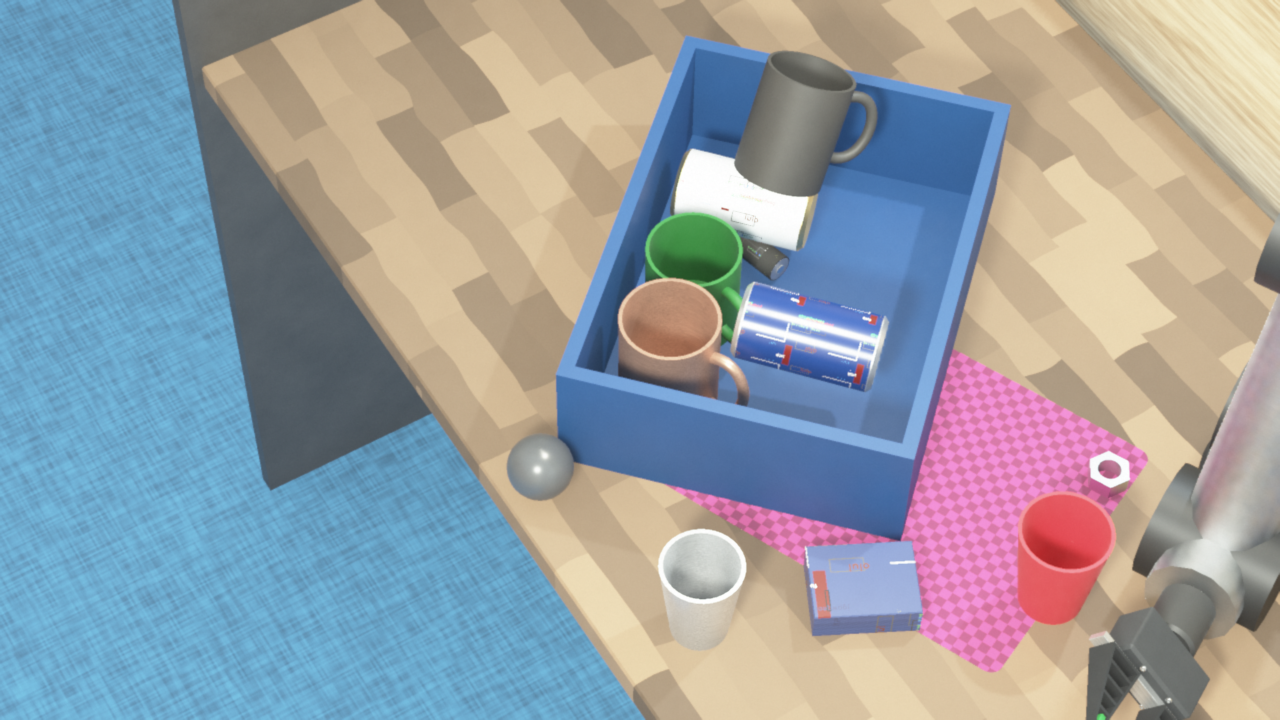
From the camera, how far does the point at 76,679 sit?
2.91 meters

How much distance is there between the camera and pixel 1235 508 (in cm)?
203.4

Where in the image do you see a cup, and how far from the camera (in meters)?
(1061, 545), 2.131 meters

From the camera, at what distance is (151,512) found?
9.982ft

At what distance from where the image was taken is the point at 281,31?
2518mm

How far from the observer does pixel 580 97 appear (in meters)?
2.47

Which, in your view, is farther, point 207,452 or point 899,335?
point 207,452

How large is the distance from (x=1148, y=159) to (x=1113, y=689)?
643mm

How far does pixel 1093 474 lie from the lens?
2.20 m

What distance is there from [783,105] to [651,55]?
321 millimetres

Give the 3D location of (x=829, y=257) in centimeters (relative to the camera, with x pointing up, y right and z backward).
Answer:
(9.3, 17.2, -235.4)

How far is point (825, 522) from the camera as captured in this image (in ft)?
7.17

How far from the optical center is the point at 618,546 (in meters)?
2.17

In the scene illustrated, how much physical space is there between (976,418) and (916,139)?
0.909ft

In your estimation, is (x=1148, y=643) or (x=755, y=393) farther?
(x=755, y=393)

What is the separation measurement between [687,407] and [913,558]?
224mm

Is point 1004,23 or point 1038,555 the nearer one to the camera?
point 1038,555

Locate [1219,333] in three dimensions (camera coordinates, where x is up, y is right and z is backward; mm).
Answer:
(24, 515, -2310)
